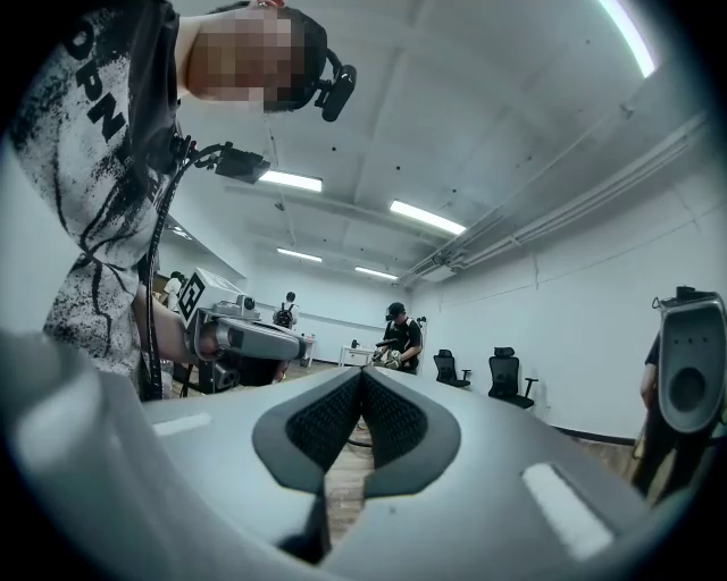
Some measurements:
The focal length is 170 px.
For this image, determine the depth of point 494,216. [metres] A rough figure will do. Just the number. 2.82
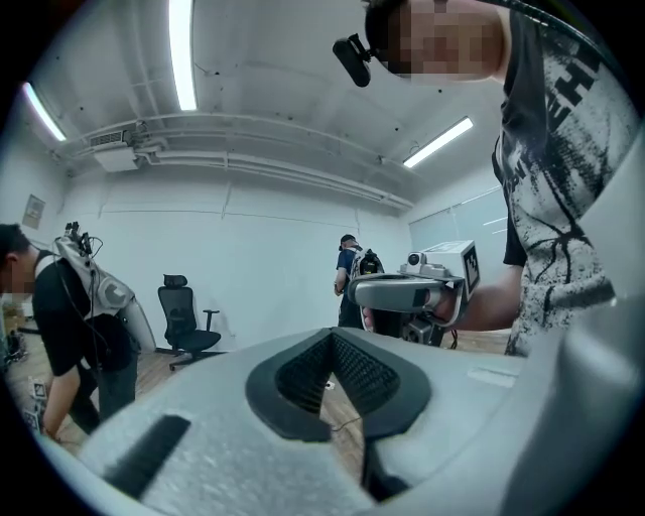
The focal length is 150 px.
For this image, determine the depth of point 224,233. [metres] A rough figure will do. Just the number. 2.22
